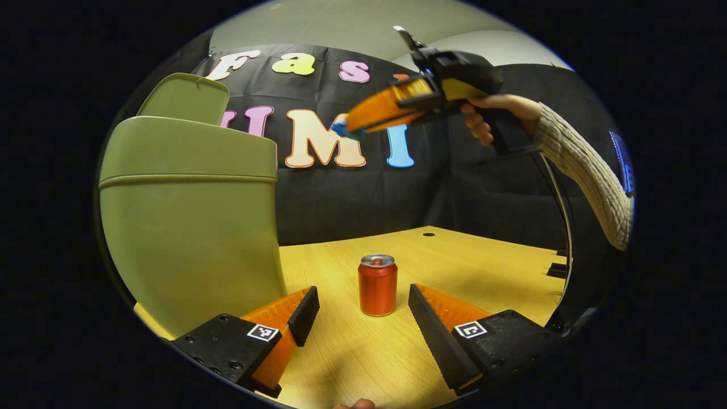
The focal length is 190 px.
How far away from the viewer does point (397,155) sit in mm?

820

Point (289,314) and point (303,154): how much farther off is the second one in mm?

541

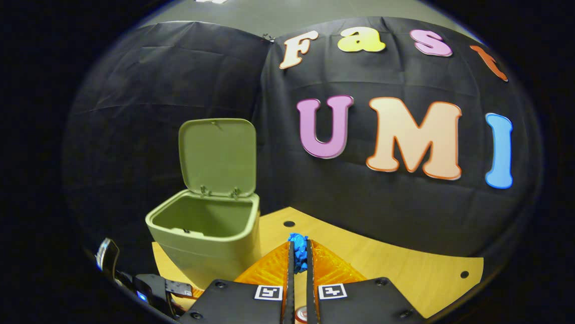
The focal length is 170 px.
How far away from the viewer does point (332,127) sit in mm?

659

Point (319,267) and point (286,55): how much farther off is the second one in mm?

735

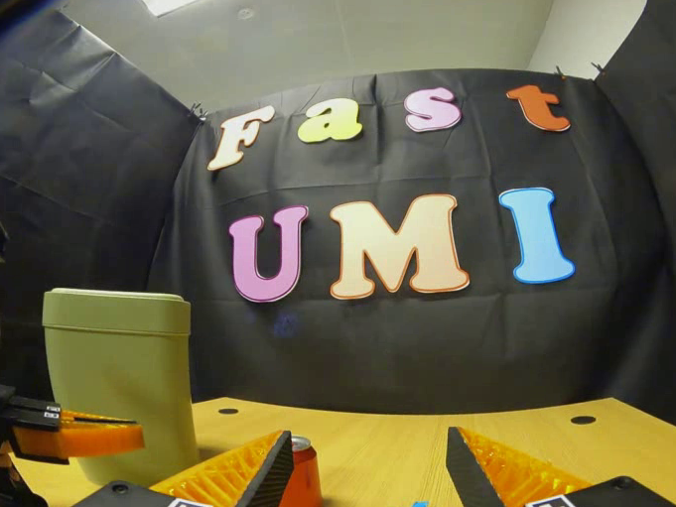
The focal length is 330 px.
How far away from the viewer does point (560,315) sit in mm?

615

Point (486,386) and point (206,225): how much farther off is the second one in mm?

470

